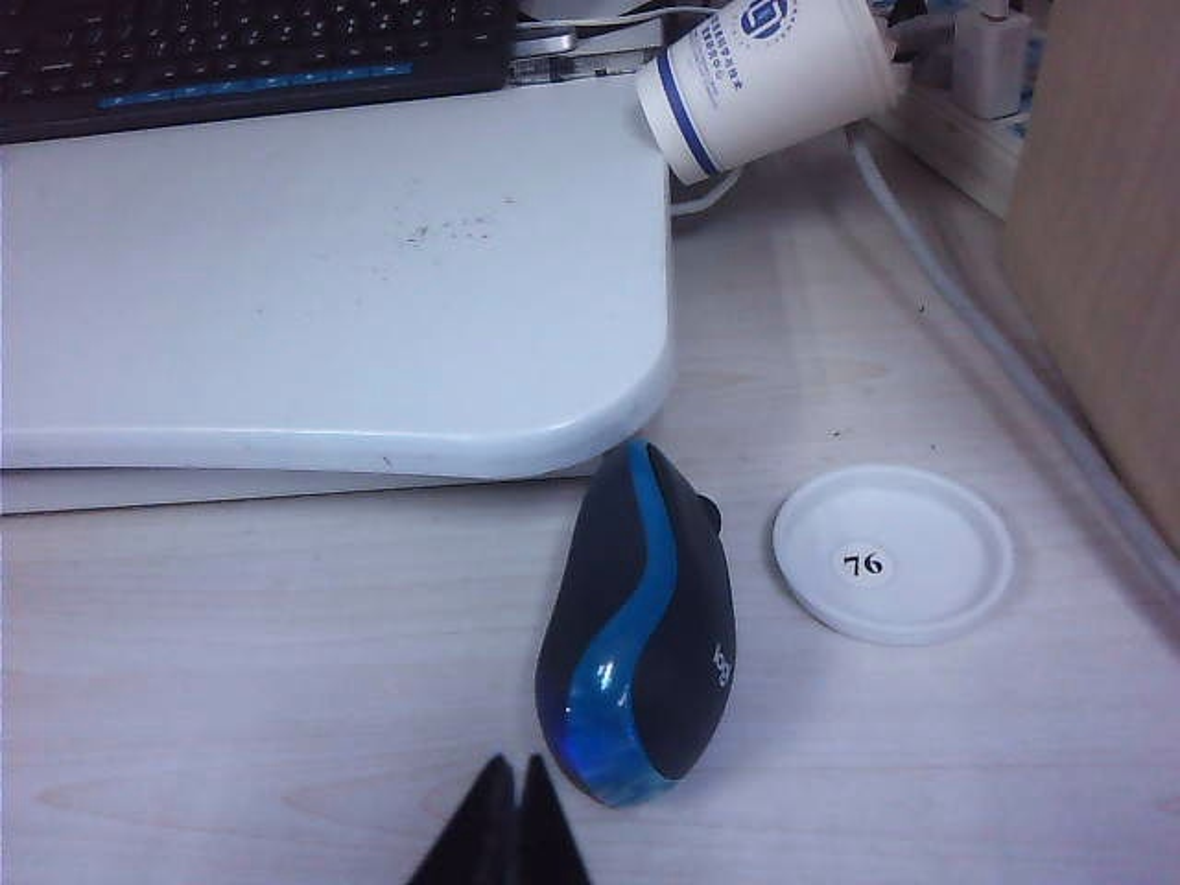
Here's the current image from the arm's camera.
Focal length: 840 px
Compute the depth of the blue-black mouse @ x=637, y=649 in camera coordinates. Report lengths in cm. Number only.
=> 18.5
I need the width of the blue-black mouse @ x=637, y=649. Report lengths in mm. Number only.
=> 45
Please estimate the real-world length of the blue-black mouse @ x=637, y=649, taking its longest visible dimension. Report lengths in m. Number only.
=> 0.080
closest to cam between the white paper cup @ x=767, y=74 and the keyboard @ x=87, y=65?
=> white paper cup
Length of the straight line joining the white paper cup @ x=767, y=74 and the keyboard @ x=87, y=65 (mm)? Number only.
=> 418
